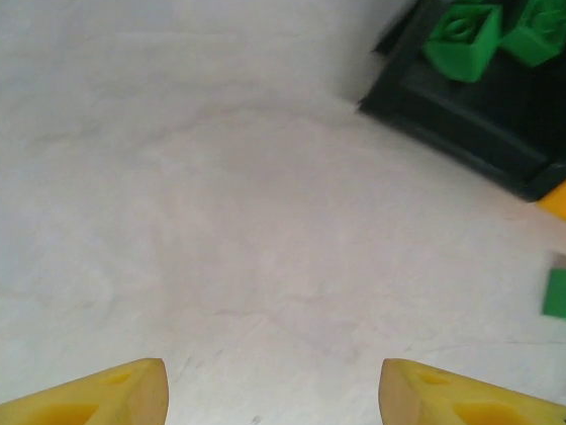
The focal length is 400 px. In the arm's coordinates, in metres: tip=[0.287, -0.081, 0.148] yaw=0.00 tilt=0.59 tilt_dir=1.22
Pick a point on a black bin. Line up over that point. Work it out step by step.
Black bin: pixel (479, 138)
Where the gripper would land: (218, 316)
Offset right in the image ~ 0.135 m
Offset up in the image ~ 0.095 m
Image right, in the arm's axes = (cos(yaw), sin(yaw)) = (cos(0.00), sin(0.00)) = (1.000, 0.000)
Image up, in the arm's axes = (-sin(yaw), cos(yaw)) = (0.000, 1.000)
Move = offset right * image right + offset up * image up = 0.135 * (1.000, 0.000) + 0.095 * (0.000, 1.000) = (0.135, 0.095) m
Goal = tip + move = (0.287, -0.081) + (0.135, 0.095) = (0.422, 0.014) m
Distance to move = sqrt(0.135**2 + 0.095**2) = 0.165 m
Lined up to begin with (within 0.02 m)? 0.165 >= 0.02, so no
